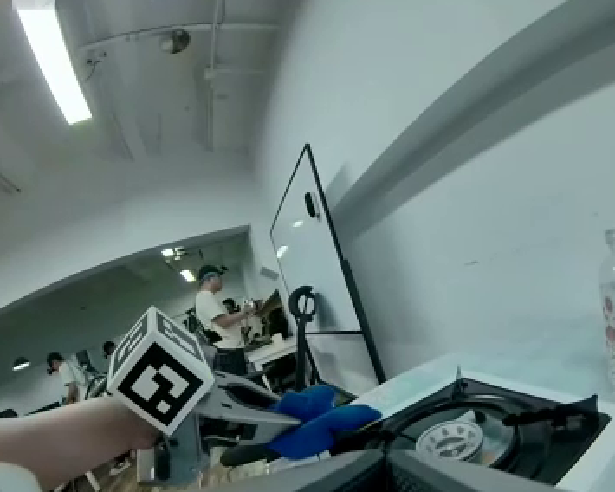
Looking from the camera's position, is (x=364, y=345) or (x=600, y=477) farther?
(x=364, y=345)

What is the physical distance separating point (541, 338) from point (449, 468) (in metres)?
0.657

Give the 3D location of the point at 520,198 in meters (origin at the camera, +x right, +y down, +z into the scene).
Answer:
(0.603, -0.181, 0.619)

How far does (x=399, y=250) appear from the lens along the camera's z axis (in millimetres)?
1214

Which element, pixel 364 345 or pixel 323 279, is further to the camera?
pixel 364 345

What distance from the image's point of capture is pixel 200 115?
2905mm

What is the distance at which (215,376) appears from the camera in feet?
0.895

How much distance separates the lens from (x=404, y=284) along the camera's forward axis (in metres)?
1.209

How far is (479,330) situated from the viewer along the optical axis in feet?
2.611

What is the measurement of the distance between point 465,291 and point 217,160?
3.165 metres

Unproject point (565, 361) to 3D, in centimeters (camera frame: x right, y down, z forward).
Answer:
(47.2, 19.2, 29.5)

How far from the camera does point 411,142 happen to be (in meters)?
0.928

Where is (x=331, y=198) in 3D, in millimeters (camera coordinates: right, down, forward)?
(124, -258, 1454)

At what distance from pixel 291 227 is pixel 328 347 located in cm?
133.3

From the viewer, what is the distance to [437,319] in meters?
1.014

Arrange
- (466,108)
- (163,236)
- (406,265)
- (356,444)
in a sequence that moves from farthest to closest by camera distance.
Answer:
1. (163,236)
2. (406,265)
3. (466,108)
4. (356,444)

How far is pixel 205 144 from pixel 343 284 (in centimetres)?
293.2

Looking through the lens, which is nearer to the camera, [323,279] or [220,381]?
[220,381]

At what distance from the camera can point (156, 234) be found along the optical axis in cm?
281.0

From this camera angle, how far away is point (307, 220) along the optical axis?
4.601 ft

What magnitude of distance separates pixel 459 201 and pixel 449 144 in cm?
21.2

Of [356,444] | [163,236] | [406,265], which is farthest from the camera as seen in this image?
[163,236]

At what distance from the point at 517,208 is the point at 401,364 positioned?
109.7 centimetres
